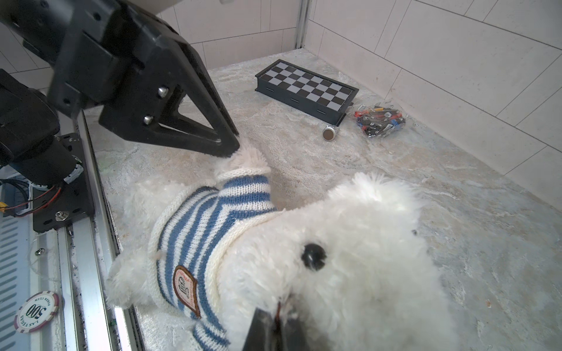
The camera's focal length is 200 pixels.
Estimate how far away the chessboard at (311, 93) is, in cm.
52.6
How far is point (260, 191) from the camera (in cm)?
14.3
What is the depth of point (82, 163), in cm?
35.6
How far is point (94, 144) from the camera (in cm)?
39.6
